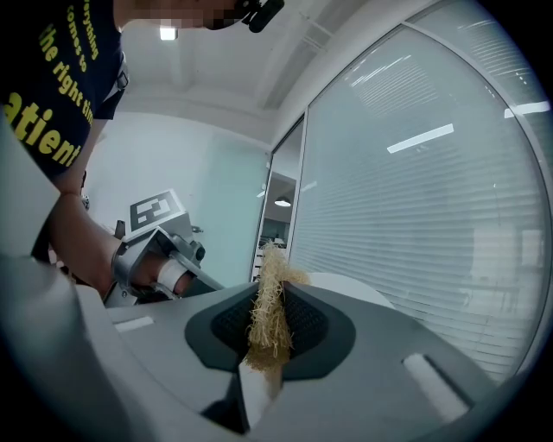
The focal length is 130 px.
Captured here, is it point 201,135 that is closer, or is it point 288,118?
point 201,135

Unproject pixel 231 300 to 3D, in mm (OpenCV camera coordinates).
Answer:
(-28, 51, 70)

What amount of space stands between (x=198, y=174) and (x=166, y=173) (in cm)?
41.7

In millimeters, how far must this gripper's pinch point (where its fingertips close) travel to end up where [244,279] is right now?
1757

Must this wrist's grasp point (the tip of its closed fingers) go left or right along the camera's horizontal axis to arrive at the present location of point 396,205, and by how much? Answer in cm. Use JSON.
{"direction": "right", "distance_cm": 40.0}

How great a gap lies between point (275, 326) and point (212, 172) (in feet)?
5.73

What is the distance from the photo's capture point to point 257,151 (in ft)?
5.65

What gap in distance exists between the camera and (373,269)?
0.36 m

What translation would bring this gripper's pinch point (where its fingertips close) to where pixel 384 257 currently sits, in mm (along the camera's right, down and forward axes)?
(356, 75, 234)

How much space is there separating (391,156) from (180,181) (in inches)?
74.33

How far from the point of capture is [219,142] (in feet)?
4.97

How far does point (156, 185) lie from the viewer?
1.24m

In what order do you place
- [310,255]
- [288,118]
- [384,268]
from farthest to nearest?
[288,118] > [310,255] > [384,268]

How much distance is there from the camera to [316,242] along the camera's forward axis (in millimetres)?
664

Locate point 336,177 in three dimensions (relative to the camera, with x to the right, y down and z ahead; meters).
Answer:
(0.315, -0.213, 0.627)

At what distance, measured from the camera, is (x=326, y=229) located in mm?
624

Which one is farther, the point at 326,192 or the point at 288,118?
the point at 288,118

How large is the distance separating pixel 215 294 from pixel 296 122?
5.780 ft

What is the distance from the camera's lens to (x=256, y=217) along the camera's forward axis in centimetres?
170.2

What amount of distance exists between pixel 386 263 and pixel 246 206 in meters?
1.54

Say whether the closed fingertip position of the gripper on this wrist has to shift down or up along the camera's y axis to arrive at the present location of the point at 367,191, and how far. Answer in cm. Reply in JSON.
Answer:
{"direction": "up", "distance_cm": 16.1}

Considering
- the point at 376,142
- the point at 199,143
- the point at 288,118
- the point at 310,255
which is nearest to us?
the point at 376,142

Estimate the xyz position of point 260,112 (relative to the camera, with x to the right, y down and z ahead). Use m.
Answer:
(-0.274, -1.863, 1.920)

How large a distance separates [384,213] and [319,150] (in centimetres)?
63.5

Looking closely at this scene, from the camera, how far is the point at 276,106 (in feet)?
6.60

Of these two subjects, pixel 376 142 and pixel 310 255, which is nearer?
pixel 376 142

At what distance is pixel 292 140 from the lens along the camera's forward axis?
1.60 m
